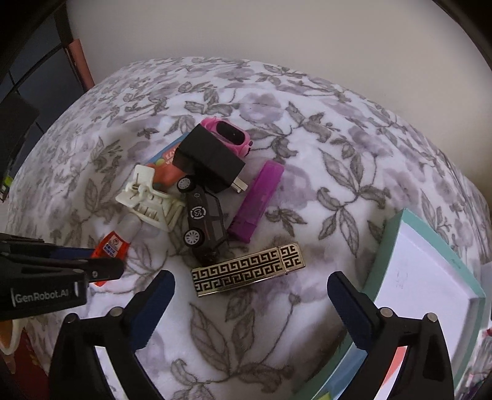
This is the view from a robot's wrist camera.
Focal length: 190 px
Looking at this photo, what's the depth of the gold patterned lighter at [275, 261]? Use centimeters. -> Estimated at 12.8 cm.
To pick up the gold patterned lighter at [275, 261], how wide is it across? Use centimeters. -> Around 1.9 cm across.
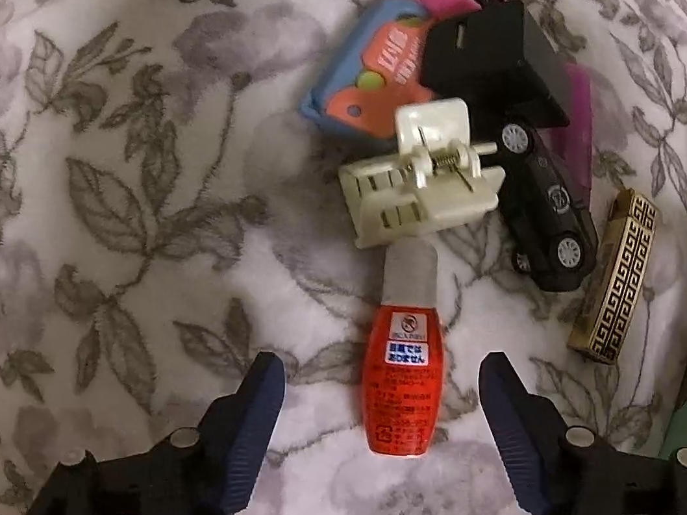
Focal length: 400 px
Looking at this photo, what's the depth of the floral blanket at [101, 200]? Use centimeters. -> Estimated at 13.1 cm.
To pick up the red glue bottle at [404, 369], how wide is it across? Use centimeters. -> Around 2.5 cm across.
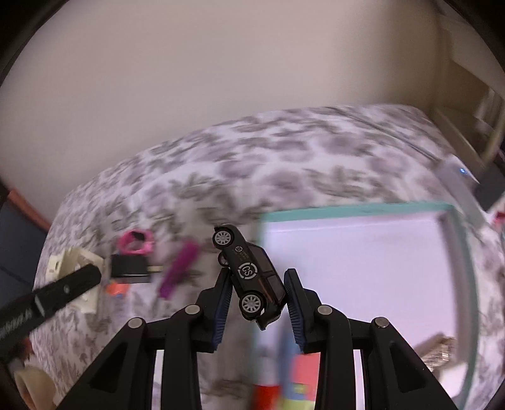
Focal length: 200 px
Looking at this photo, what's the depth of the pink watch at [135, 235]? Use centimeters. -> Estimated at 24.7 cm.
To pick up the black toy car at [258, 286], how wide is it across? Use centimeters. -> Around 2.5 cm across.
